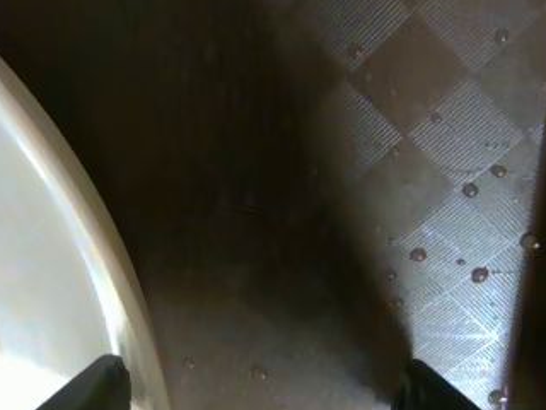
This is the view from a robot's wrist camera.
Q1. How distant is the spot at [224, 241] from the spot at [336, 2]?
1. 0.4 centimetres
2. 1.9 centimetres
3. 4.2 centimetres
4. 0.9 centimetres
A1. 3.

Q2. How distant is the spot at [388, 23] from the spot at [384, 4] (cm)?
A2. 0.3 centimetres

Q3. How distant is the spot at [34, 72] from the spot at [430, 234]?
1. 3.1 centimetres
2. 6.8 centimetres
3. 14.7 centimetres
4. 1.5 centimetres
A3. 2.

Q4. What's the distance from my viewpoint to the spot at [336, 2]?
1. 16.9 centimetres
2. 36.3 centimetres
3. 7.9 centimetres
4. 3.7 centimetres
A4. 3.

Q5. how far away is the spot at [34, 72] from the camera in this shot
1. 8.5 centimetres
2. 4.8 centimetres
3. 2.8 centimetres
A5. 1.

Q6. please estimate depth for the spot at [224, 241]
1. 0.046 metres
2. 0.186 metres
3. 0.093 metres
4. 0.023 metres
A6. 3.

